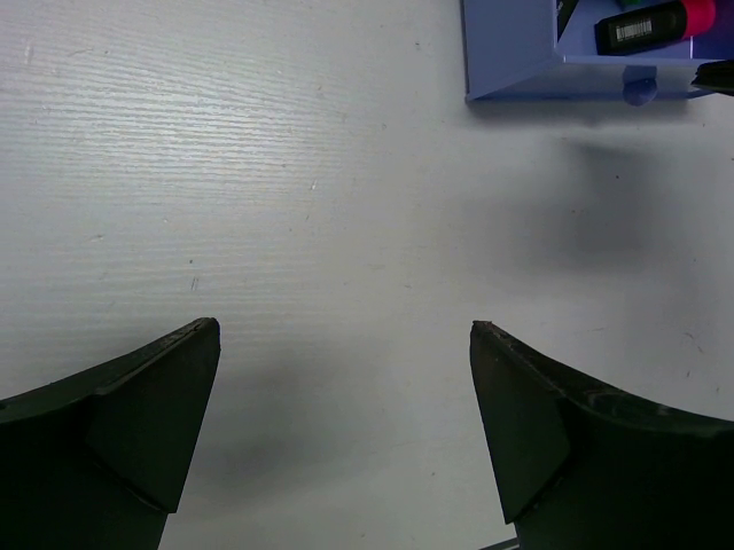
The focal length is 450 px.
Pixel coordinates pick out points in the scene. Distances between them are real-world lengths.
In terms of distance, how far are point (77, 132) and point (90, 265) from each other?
0.200 ft

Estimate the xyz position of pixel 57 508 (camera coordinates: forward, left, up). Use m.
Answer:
(0.072, 0.049, -0.037)

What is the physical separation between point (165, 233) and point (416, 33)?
18.3 cm

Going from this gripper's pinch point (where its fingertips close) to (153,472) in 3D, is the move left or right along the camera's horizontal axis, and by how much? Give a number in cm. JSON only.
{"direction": "left", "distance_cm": 4.3}

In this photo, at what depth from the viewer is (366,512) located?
0.285 meters

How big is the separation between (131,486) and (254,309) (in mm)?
152

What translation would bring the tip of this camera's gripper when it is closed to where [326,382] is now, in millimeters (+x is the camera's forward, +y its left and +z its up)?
(116, 14, -44)

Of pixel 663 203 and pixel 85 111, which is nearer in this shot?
pixel 85 111

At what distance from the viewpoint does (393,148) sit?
0.266 m

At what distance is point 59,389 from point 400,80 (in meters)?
0.239

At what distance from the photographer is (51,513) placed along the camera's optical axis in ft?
0.235

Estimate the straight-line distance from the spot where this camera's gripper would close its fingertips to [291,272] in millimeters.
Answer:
107

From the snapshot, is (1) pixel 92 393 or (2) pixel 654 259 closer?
(1) pixel 92 393

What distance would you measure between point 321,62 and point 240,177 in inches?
3.06

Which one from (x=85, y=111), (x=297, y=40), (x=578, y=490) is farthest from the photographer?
(x=297, y=40)

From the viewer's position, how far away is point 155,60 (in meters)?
0.213

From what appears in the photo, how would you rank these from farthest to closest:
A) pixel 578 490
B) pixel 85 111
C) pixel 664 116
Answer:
pixel 664 116
pixel 85 111
pixel 578 490

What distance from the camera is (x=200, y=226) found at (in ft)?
0.750

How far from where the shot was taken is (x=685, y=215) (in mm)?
377

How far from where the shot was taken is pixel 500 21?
0.798 feet

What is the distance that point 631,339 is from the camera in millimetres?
367

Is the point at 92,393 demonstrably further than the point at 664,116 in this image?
No

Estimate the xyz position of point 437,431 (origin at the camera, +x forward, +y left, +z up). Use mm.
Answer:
(300, -53, -102)

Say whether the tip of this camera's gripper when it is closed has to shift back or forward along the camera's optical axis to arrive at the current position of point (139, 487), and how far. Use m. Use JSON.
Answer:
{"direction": "back", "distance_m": 0.052}

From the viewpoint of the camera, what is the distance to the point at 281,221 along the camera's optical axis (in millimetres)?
245

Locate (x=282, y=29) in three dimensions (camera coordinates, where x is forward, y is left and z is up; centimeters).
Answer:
(23.4, 4.0, 13.1)
